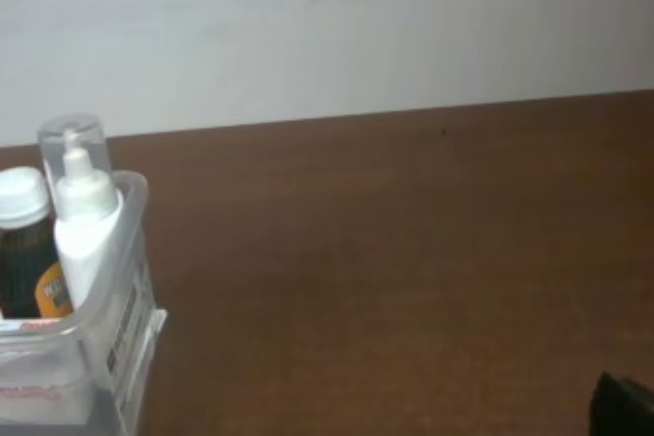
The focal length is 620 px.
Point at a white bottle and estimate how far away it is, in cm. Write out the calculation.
Location: (88, 197)
Endpoints: (59, 220), (118, 218)
Apparent size = sqrt((118 - 59)^2 + (220 - 218)^2) = 59 px
Physical size: about 2.8 cm
Depth = focal length * physical size / apparent size = 620 * 2.8 / 59 = 29.4 cm
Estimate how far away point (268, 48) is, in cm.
59.4
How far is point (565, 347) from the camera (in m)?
0.323
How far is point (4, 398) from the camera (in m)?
0.259
